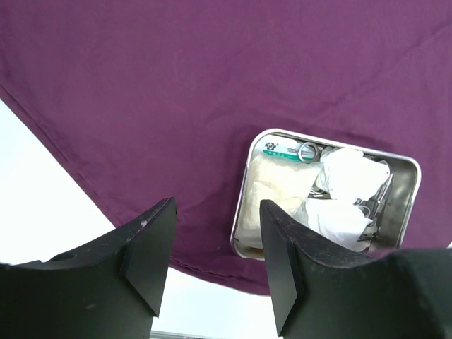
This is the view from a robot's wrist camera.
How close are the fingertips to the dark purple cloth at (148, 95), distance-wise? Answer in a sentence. Right now, the dark purple cloth at (148, 95) is 21 centimeters from the gripper tips.
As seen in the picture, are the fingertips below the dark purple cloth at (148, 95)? Yes.
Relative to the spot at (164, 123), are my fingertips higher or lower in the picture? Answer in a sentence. The fingertips are lower in the picture.
